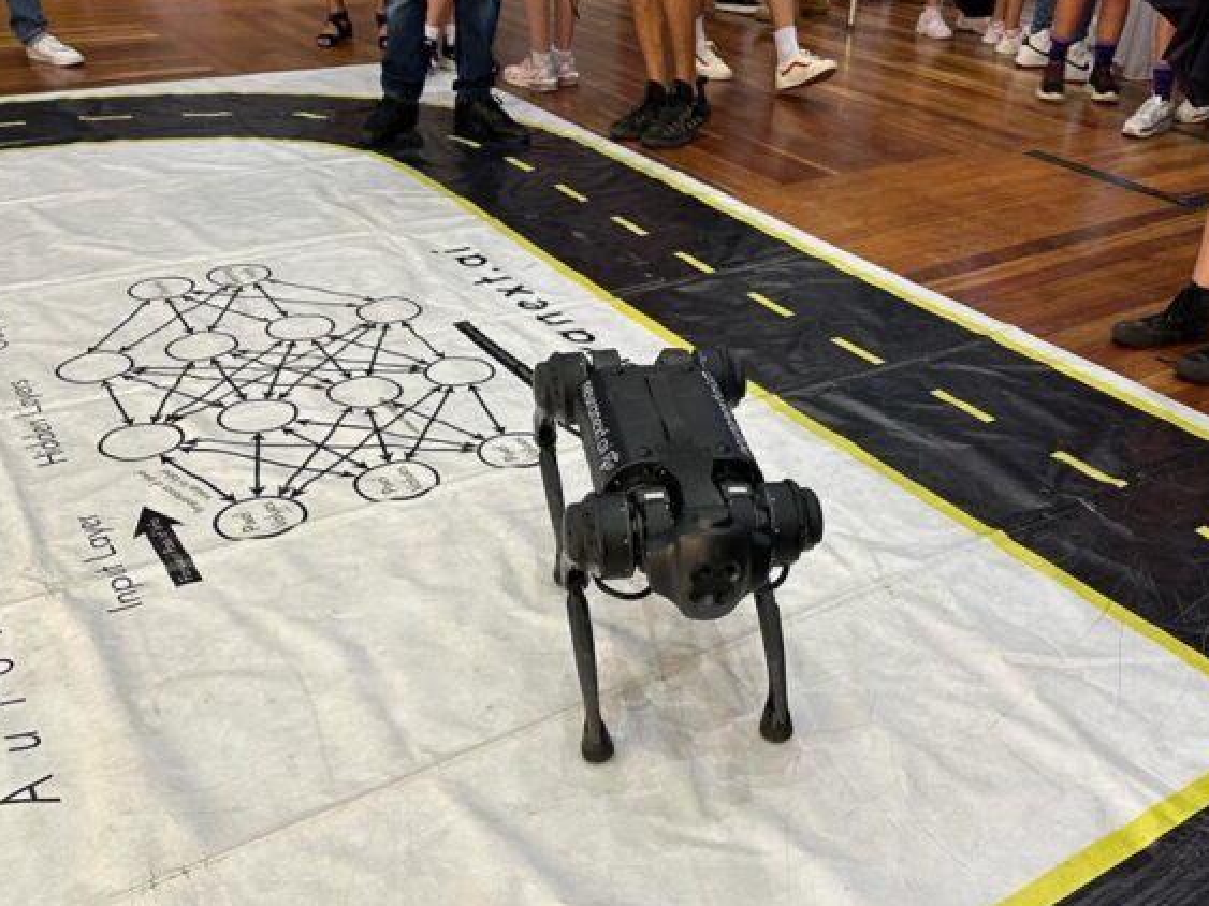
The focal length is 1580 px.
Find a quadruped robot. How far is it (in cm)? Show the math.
Position in the image: (666, 505)
Opposite edges: (610, 351), (765, 737)
Apparent span = √((765 - 610)² + (737 - 351)²) = 416 px
Real span ≈ 49.1 cm
Depth = focal length × real span / apparent span = 1580 × 49.1 / 416 = 186.5 cm
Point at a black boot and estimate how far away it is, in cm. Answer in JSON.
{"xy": [1173, 320], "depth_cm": 298.6}
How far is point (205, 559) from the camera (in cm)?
224.8
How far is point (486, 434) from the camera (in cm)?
256.2
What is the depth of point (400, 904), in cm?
180.4
